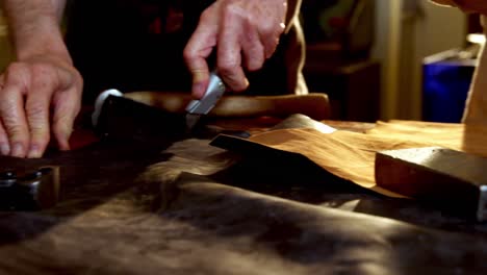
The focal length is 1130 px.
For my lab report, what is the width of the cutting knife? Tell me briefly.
In reality, the cutting knife is 0.03 m wide.
